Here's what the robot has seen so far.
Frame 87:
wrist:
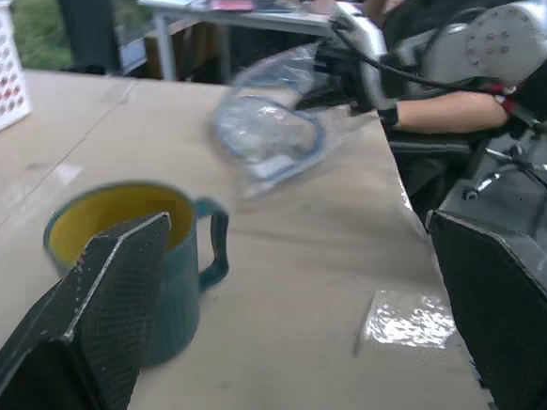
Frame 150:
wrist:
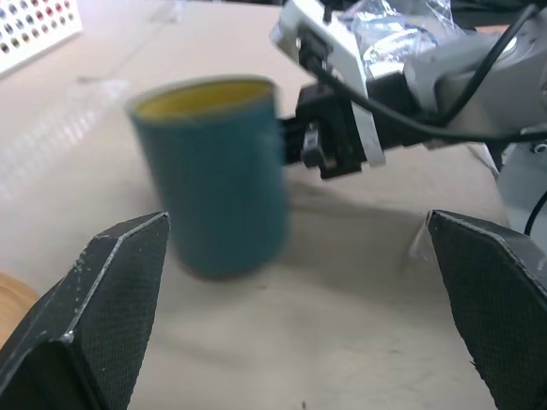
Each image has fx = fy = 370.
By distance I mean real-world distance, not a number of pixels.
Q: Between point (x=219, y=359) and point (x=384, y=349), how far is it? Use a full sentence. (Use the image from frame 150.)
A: The direct distance between point (x=384, y=349) and point (x=219, y=359) works out to 8.5 cm.
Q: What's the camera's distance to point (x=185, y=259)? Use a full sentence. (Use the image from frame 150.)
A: Relative to the camera, point (x=185, y=259) sits at a depth of 22.5 cm.
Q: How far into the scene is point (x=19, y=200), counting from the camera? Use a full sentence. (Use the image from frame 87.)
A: The z-distance from the camera to point (x=19, y=200) is 36.3 cm.
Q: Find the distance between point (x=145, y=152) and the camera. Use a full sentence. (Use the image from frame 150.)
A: Point (x=145, y=152) appears at a camera distance of 18.7 cm.
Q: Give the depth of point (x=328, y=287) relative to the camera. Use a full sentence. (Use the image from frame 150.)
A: Relative to the camera, point (x=328, y=287) sits at a depth of 21.9 cm.
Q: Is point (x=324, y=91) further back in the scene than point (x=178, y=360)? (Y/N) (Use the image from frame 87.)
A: Y
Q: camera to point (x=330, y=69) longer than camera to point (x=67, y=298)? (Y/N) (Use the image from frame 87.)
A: Y
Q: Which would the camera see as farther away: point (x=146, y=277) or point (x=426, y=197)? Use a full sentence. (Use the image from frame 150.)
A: Between point (x=146, y=277) and point (x=426, y=197), the more distant from the lens is point (x=426, y=197).
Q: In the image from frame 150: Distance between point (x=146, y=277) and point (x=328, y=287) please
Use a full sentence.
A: Point (x=146, y=277) and point (x=328, y=287) sit about 15.2 cm from each other.
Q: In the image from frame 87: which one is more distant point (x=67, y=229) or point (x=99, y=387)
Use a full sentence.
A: Comparing how far point (x=67, y=229) and point (x=99, y=387) are from the camera, the farther is point (x=67, y=229).
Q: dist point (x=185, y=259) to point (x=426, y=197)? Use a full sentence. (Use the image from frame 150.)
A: Point (x=185, y=259) and point (x=426, y=197) sit about 17.6 cm from each other.
